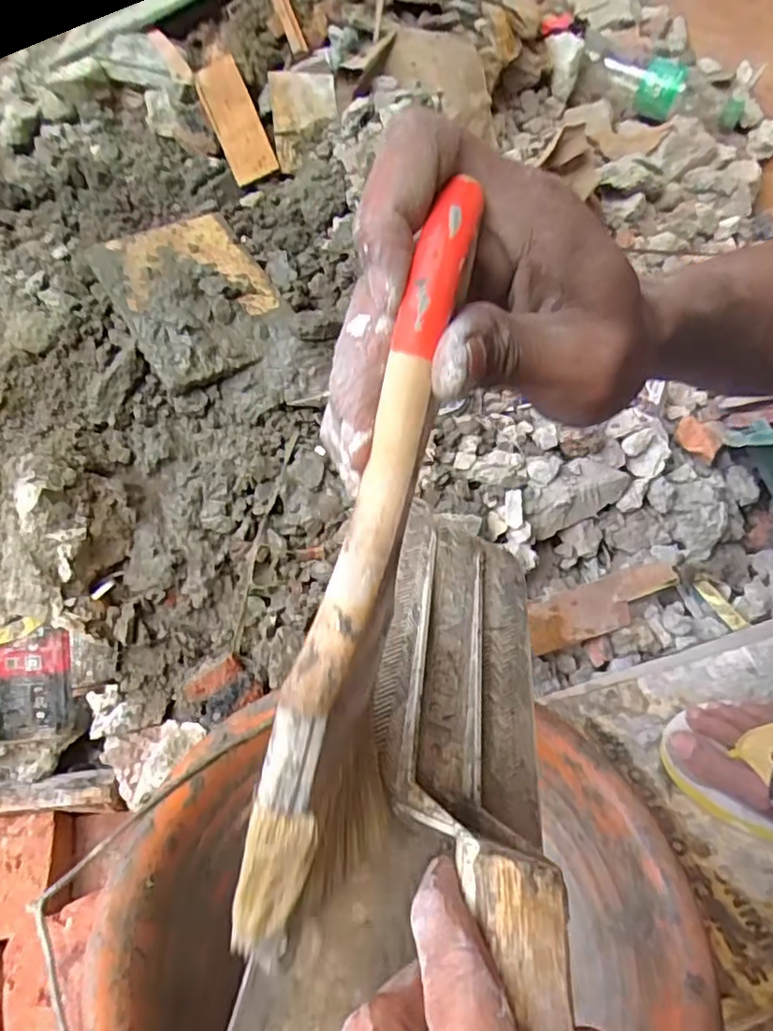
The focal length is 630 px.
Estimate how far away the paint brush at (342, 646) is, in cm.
15.8
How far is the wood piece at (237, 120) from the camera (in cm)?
67.3
